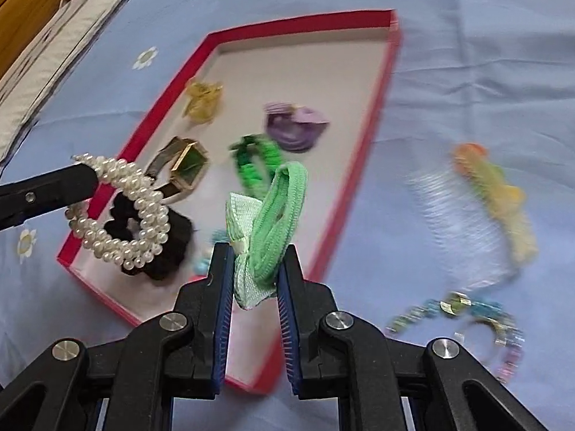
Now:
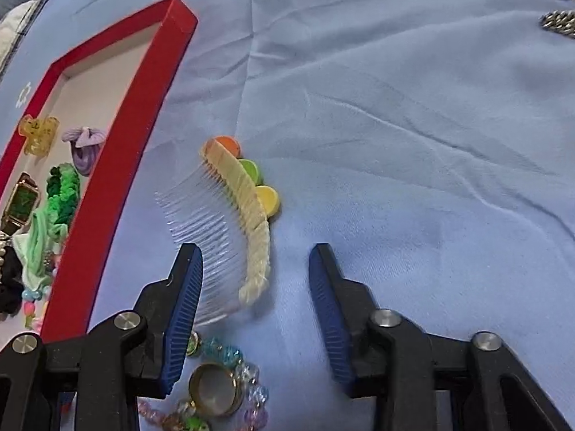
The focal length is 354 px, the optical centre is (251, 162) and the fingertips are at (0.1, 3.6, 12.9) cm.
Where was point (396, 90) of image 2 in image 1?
out of view
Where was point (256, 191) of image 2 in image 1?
[507, 189]
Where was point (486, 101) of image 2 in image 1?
out of view
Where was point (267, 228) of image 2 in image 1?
[522, 214]
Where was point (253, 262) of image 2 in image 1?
[518, 237]
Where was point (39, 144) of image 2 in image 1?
[202, 109]
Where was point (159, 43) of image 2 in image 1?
[391, 49]
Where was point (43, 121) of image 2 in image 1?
[213, 87]
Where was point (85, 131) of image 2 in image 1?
[299, 108]
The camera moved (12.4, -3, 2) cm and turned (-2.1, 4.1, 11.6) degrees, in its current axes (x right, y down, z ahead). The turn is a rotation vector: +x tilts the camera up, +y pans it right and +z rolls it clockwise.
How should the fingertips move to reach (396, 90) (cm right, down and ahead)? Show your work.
Same point in image 1: out of view, so can't triangulate
Depth by eye ≈ 13.7 cm
Right of the camera ≈ 6.1 cm
Down from the camera ≈ -3.0 cm
From the fingertips = (right, down, depth) - fingertips = (6.1, -3.0, 13.7) - (0.1, 3.6, 12.9) = (6.0, -6.6, 0.8) cm
If I closed now, would that point be between the fingertips? no
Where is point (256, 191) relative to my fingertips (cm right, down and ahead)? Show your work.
Same point in image 1: (507, 189)
Lens distortion: too large to triangulate
Depth by eye ≈ 14.2 cm
Right of the camera = (x - centre x) × depth / focal length = (256 - 251) × 14.2 / 354 = 0.2 cm
Down from the camera = (y - centre y) × depth / focal length = (191 - 162) × 14.2 / 354 = 1.2 cm
From the fingertips = (right, down, depth) - fingertips = (0.2, 1.2, 14.2) - (0.1, 3.6, 12.9) = (0.1, -2.4, 1.3) cm
If I closed now, would that point be between the fingertips? no
